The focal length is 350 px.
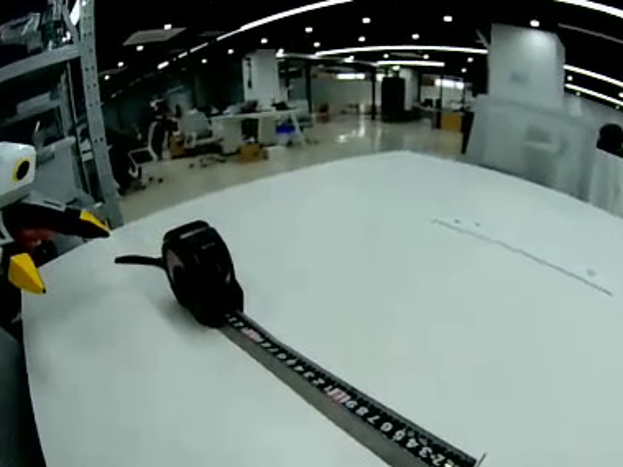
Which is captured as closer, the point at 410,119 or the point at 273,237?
the point at 273,237

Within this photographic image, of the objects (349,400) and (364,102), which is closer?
(349,400)

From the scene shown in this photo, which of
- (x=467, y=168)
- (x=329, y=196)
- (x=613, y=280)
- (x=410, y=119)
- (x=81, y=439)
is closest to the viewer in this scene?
(x=81, y=439)

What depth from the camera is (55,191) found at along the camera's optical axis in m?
1.095

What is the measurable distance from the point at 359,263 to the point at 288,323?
0.401 ft

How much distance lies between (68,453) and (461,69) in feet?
21.599

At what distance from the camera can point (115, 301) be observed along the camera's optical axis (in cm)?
36.1

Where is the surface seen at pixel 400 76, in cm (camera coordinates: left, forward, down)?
(-155.2, 577.6, -293.9)

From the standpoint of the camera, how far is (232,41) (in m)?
5.559

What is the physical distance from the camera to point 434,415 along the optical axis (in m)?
0.197

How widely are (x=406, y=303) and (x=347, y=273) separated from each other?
76mm

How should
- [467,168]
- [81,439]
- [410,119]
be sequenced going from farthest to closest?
1. [410,119]
2. [467,168]
3. [81,439]

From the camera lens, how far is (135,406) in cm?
21.0

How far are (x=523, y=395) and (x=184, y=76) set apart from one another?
258.91 inches

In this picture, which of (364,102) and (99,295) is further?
(364,102)

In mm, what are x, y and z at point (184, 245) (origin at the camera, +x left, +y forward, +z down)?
(114, 301, 8)

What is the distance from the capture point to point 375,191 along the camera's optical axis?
618 mm

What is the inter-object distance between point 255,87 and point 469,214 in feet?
19.870

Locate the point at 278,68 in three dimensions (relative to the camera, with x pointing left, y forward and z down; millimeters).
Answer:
(584, 5833, -3050)

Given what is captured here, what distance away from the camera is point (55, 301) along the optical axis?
1.279 feet

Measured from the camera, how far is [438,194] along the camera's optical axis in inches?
23.73

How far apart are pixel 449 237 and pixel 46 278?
0.629 meters

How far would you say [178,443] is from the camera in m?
0.184
